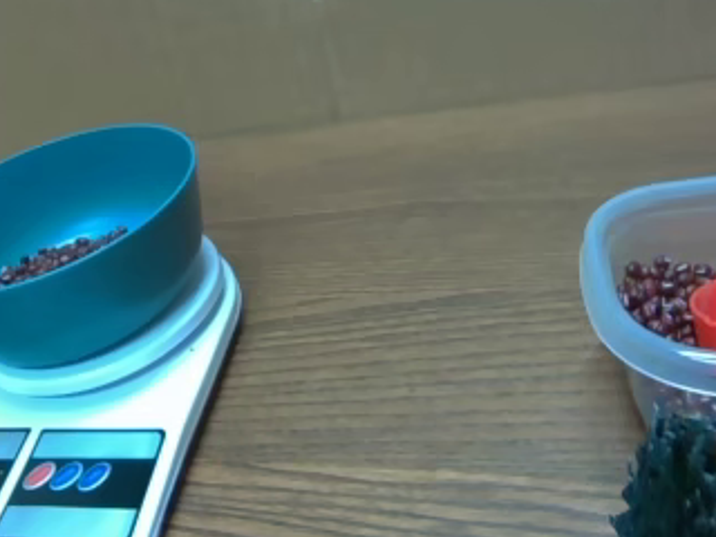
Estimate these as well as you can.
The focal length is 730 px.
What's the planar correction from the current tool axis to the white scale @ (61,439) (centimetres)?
You'd move 10.8 centimetres left and 17.9 centimetres down.
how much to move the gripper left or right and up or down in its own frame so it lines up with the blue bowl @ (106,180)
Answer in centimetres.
It's 11.9 centimetres left and 11.8 centimetres down in the gripper's frame.
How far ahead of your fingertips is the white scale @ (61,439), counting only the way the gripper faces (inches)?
Looks like 7.5 inches.
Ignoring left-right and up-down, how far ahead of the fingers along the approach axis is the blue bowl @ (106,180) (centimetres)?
35.3 centimetres from the fingertips.
